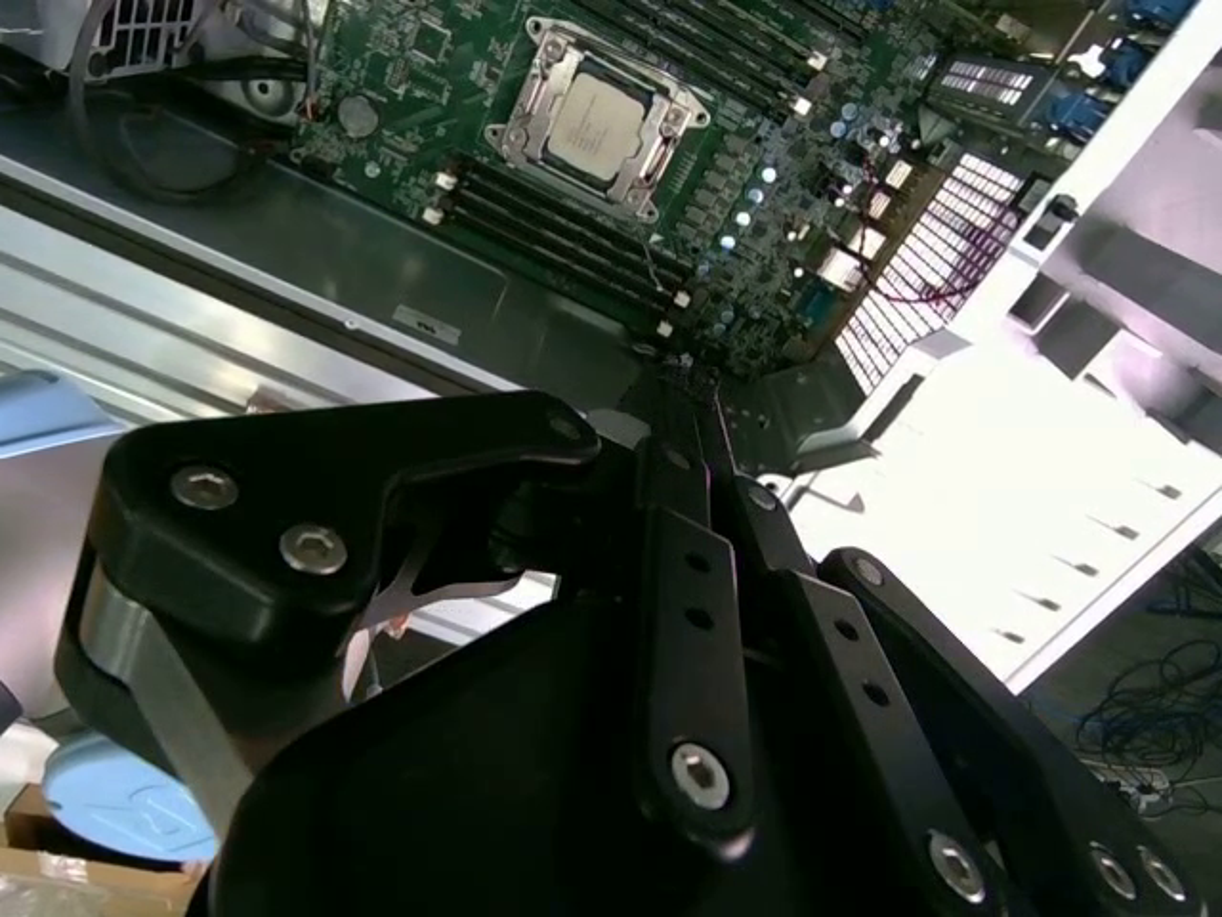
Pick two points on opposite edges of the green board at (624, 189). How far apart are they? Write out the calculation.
Physical size ≈ 28.1 cm
Edge pixels: (346, 189), (865, 189)
Size in pixels = 865 - 346 = 519 px
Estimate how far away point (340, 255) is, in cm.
34.9
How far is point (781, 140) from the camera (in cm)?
39.3
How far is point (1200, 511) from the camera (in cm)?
53.4
